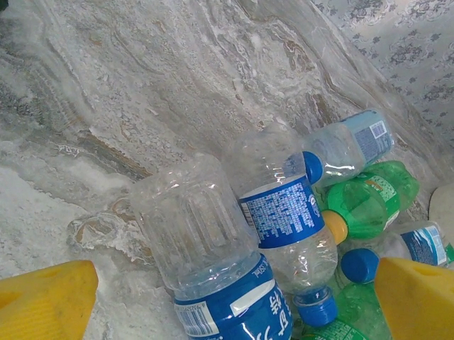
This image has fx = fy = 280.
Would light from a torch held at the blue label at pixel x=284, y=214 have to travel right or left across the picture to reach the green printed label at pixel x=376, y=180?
right
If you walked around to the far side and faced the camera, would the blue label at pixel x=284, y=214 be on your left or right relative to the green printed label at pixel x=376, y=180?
right
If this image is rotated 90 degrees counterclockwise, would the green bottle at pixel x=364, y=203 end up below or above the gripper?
above
